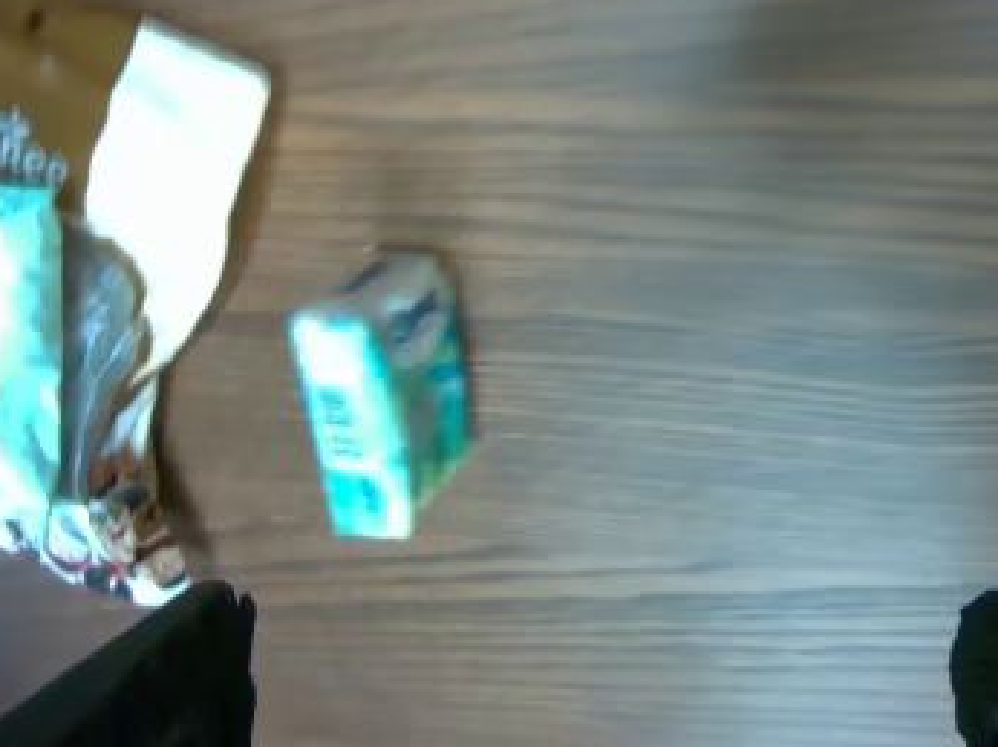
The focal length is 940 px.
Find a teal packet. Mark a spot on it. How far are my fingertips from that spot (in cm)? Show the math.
Where the fingertips would meet: at (630, 636), depth ≈ 9.5 cm
Teal packet: at (382, 356), depth ≈ 25.9 cm
Forward = object depth - fingertip depth = 25.9 - 9.5 = 16.4 cm
Right of the fingertips ≈ -6.9 cm
Down from the fingertips ≈ -1.7 cm
Straight-line distance = √(forward² + right² + down²) = √(16.4² + (-6.9)² + (-1.7)²) = 17.9 cm
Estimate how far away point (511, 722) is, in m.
0.377
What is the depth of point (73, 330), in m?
0.297
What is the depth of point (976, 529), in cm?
29.3
